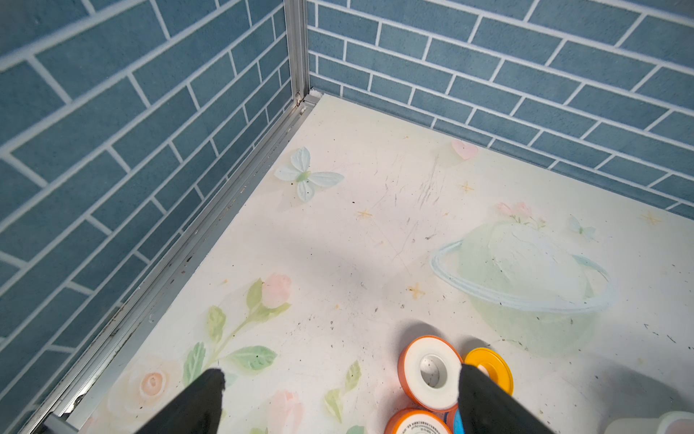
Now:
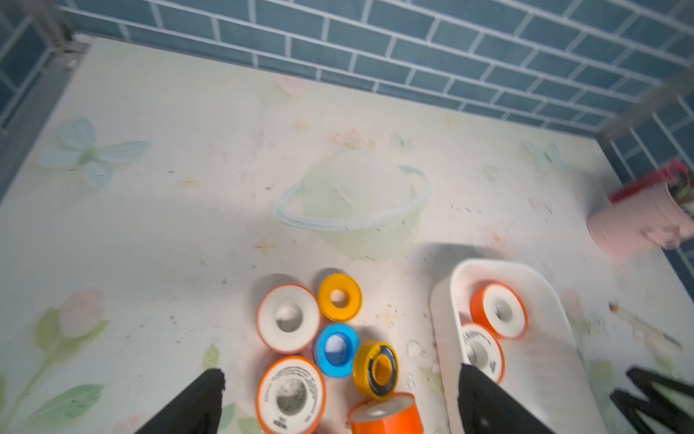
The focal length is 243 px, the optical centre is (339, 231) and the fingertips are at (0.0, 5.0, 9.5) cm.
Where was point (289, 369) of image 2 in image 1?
[426, 425]
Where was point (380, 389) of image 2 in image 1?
out of view
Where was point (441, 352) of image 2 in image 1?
out of view
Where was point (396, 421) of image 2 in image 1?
out of view
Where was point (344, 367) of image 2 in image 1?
out of view
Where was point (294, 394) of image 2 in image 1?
out of view
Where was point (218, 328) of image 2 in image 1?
[363, 349]
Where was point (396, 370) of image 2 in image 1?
out of view
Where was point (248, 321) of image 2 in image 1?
[389, 356]
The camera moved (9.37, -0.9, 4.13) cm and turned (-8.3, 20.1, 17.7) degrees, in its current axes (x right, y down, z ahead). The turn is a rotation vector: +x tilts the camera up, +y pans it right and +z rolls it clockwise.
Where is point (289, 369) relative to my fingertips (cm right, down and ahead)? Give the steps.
Same point in image 1: (426, 425)
Lens distortion: small
With the camera's turn undone = (426, 425) rotated by (8.3, -20.1, -17.7) degrees = (375, 343)
Disparity in x = 375 − 289 = 86 px
Pixels from centre = 375 − 339 = 36 px
Depth = (focal length × move right − pixels from centre × move ahead) ÷ disparity = (243 × 9.37 − 36 × 4.13) ÷ 86 = (2276.91 − 148.68) ÷ 86 = 2128.23 ÷ 86 = 24.7 cm
Right of the camera ≈ -5.0 cm
Down from the camera ≈ 12.9 cm
Offset = (right, down, depth) − fingertips = (-5.0, 12.9, 24.7) − (0.0, 5.0, 9.5) = (-5.0, 7.9, 15.2) cm
Between the fingers? no
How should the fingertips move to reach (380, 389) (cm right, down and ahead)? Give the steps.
Same point in image 1: out of view, so can't triangulate
Depth ≈ 26.3 cm
Right of the camera ≈ 4.4 cm
Down from the camera ≈ 15.9 cm
Offset = (right, down, depth) − fingertips = (4.4, 15.9, 26.3) − (0.0, 5.0, 9.5) = (4.4, 10.9, 16.8) cm
Between the fingers? no
